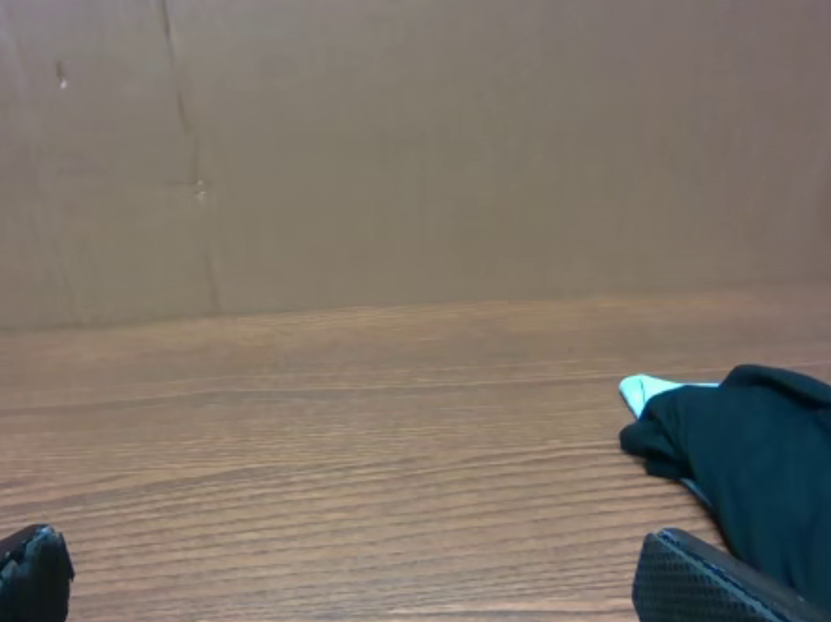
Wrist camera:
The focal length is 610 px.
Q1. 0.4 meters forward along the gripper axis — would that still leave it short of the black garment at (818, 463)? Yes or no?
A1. No

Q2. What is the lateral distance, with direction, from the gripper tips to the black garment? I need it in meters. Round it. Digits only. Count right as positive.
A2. +0.25

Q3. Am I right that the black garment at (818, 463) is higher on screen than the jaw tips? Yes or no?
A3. Yes

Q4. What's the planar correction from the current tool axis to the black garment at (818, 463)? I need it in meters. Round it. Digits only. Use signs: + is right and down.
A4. +0.25, +0.13

